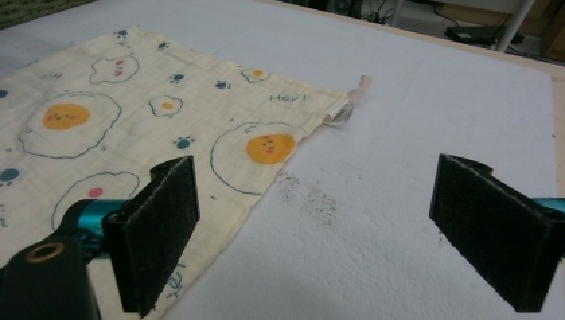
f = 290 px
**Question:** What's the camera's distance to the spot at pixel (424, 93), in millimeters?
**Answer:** That's 280 mm.

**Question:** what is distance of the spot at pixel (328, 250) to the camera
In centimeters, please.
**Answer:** Estimated at 16.6 cm.

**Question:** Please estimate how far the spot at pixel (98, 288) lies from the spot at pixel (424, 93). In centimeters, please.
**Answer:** Around 29.5 cm, point to point.

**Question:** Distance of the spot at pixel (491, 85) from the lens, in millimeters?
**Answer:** Somewhere near 293 mm.

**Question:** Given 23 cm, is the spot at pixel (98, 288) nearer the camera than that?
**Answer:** yep

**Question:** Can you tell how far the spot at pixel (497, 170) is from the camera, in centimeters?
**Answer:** Estimated at 21.1 cm.

